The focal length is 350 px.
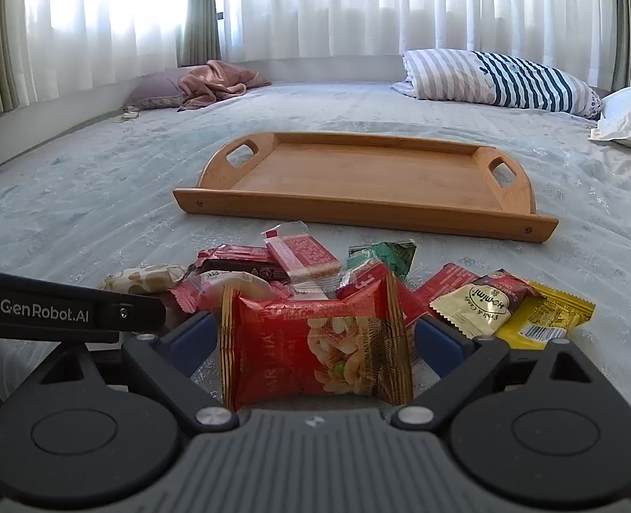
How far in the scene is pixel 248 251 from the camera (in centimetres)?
24.8

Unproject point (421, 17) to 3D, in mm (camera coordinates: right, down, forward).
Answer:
(521, -1163, 1346)

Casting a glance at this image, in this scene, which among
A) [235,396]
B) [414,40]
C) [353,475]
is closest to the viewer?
[353,475]

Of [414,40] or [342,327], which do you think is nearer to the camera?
[342,327]

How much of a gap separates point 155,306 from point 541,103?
4.822 ft

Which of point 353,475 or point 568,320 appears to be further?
point 568,320

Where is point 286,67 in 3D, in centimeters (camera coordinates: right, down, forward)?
(-15.4, -100.2, 164.3)

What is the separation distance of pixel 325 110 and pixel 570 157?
0.61 m

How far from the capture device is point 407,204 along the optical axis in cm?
29.0

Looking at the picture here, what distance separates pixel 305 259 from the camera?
224 mm

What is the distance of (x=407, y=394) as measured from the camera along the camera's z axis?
15.0cm

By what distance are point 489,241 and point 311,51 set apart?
1661 millimetres

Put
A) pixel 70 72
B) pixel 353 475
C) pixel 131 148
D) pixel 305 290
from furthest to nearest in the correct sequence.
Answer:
pixel 70 72 > pixel 131 148 > pixel 305 290 > pixel 353 475

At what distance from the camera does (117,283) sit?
8.53 inches

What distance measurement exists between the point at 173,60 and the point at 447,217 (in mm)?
1642

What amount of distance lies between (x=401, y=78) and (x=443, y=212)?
5.144ft

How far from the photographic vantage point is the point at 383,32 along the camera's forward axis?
4.722ft

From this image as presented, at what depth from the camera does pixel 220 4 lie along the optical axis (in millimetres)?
1467

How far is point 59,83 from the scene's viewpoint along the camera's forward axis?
0.83m

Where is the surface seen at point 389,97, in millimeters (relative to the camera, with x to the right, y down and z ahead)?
(259, -554, 1108)

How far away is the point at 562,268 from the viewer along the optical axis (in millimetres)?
235

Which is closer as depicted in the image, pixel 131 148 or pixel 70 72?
pixel 131 148

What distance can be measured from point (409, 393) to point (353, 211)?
0.18 metres
